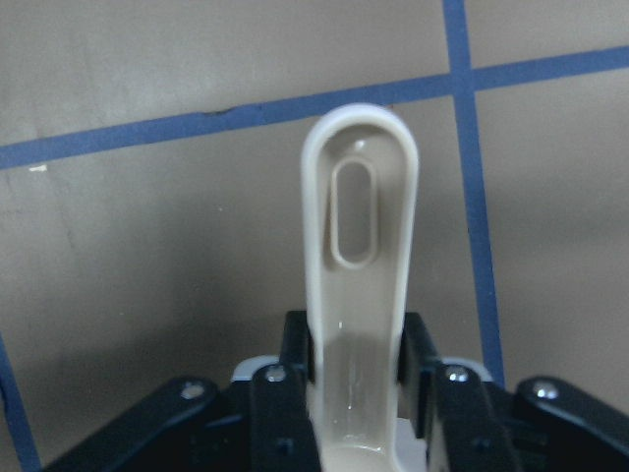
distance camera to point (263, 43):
20.0cm.
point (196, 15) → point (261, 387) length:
16.7cm.
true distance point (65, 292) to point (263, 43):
14.5cm.
